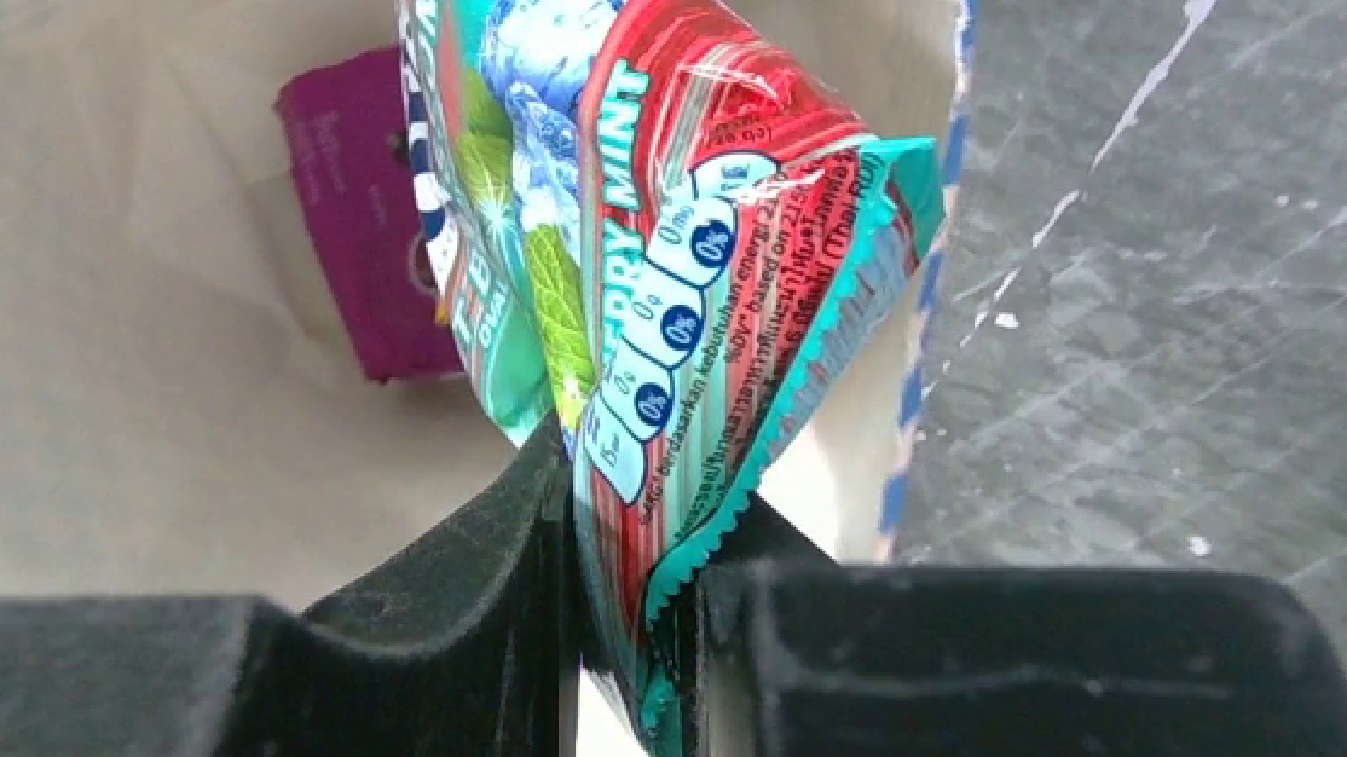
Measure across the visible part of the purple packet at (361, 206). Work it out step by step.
Physical size ≈ 12.7 cm
Edge pixels: (334, 65), (396, 378)
Apparent size = √((396 - 334)² + (378 - 65)²) = 319 px
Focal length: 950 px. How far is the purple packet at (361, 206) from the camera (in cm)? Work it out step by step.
Depth = focal length · physical size / apparent size = 950 · 12.7 / 319 = 37.8 cm
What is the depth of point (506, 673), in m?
0.064
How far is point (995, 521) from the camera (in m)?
0.377
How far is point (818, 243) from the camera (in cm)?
8.9
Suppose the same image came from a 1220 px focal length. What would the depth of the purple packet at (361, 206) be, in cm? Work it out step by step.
Depth = focal length · physical size / apparent size = 1220 · 12.7 / 319 = 48.6 cm
